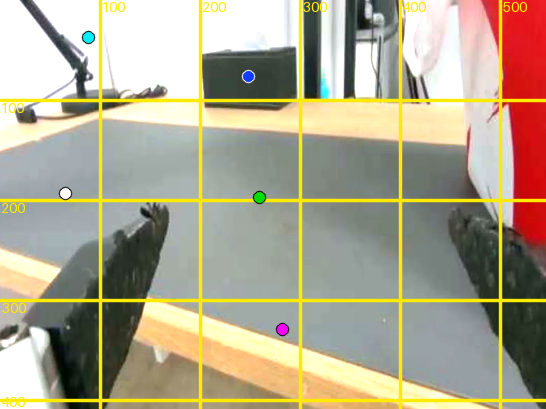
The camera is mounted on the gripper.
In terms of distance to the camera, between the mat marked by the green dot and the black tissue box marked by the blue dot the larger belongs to the black tissue box.
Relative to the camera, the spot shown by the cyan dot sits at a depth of 40.9 inches.
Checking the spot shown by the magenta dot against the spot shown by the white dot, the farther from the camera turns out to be the spot shown by the white dot.
